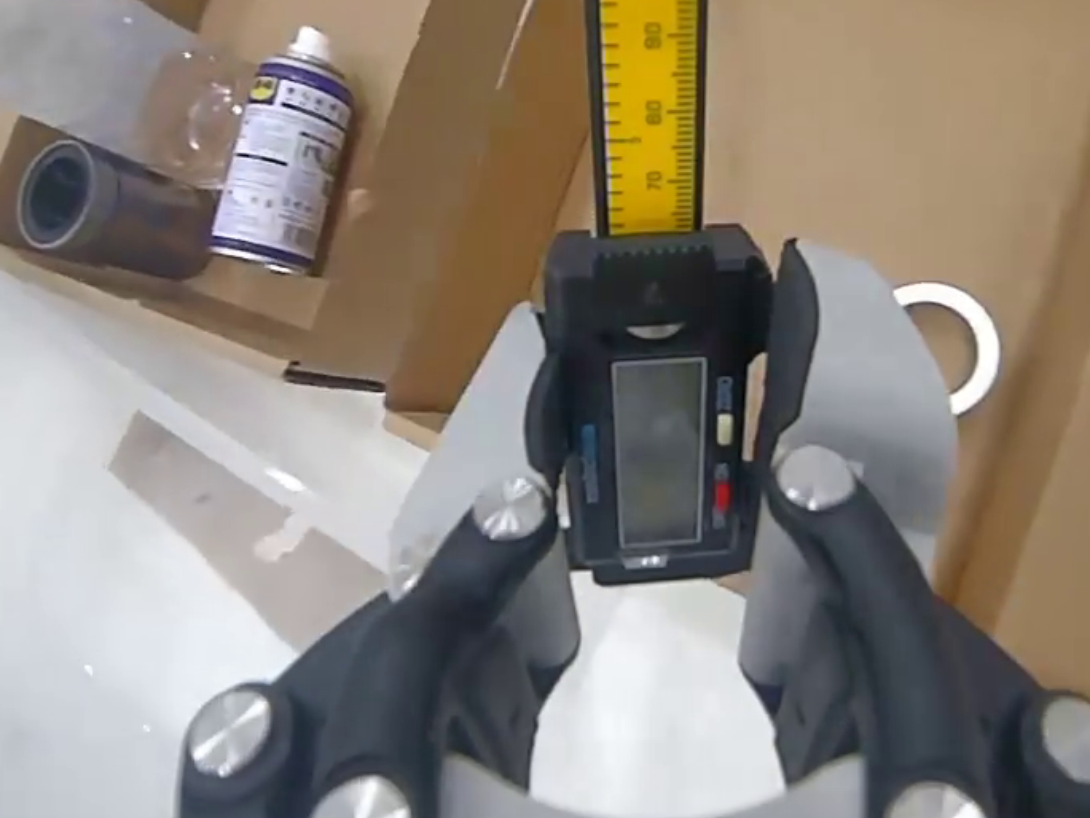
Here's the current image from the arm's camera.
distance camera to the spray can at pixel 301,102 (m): 0.341
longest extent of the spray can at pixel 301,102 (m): 0.113
